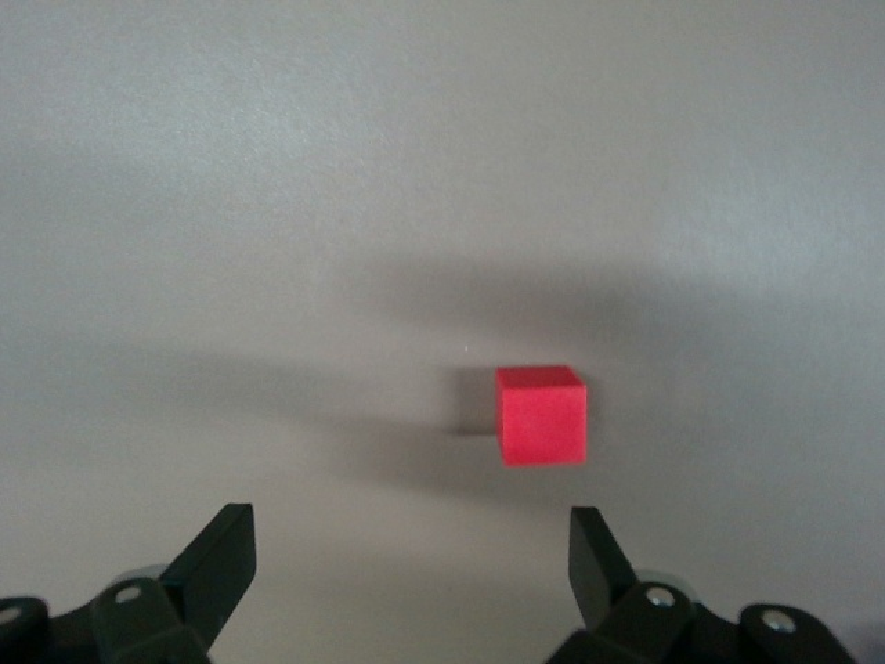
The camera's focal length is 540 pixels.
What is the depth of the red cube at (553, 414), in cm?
21.2
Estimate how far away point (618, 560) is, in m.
0.120
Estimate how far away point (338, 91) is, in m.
0.227
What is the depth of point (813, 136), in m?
0.232
